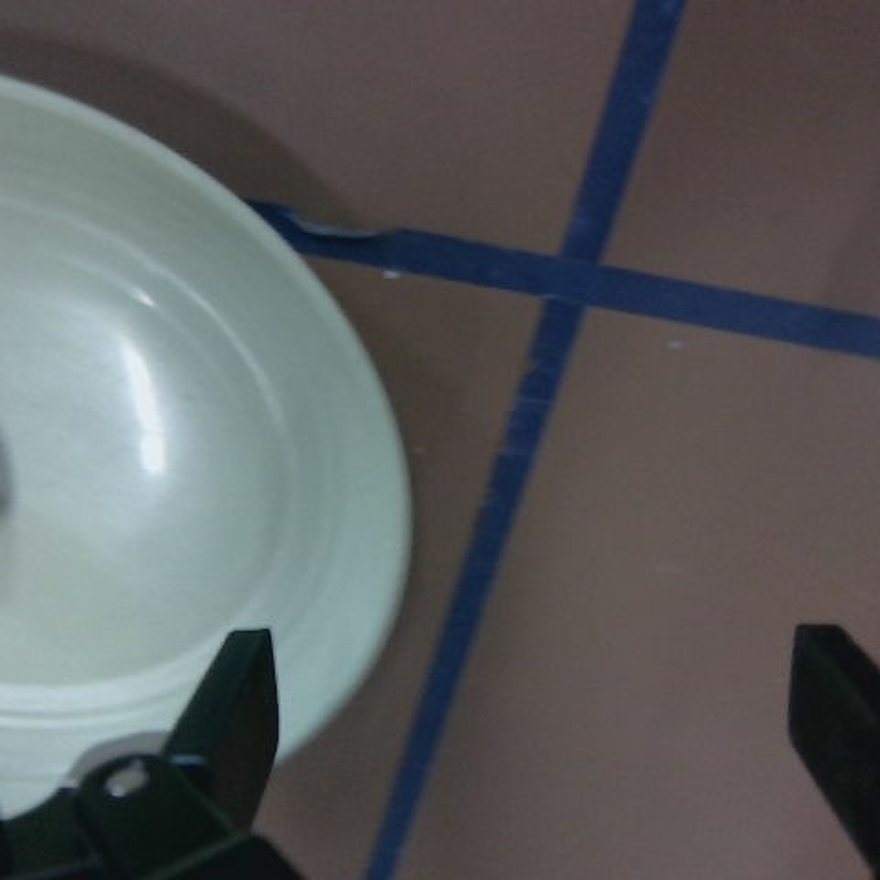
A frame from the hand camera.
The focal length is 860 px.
distance from fingertips to the plate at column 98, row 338? In mm, please. Number only. 113
